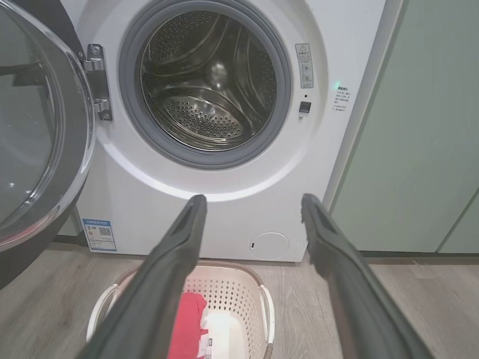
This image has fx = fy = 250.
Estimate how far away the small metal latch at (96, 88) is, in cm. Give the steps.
Real size ≈ 13.9 cm
Edges: (91, 43), (101, 119)
Size in the image = √((101 − 91)² + (119 − 43)²) = 77 px
Distance = focal length × real size ÷ size in the image = 250 × 13.9 ÷ 77 = 45.1 cm
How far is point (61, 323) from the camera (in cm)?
52.6
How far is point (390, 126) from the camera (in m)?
0.54
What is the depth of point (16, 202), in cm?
32.4
